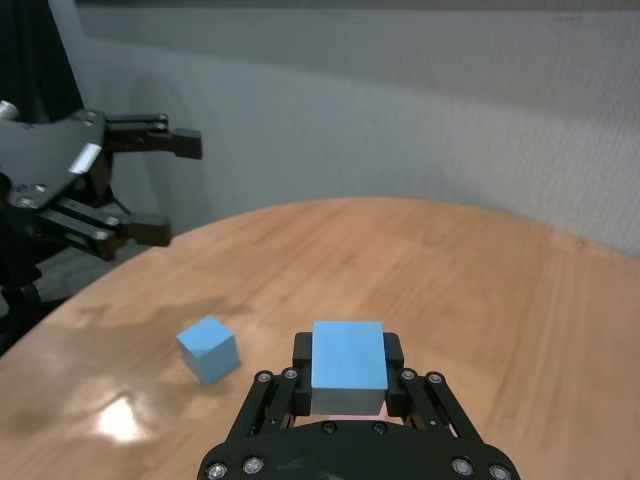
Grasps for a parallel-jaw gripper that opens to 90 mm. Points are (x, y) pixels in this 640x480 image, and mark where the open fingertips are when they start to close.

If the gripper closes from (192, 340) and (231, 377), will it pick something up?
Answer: Yes

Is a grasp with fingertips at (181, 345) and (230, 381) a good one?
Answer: Yes

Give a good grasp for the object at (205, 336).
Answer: [[179, 379], [239, 338]]

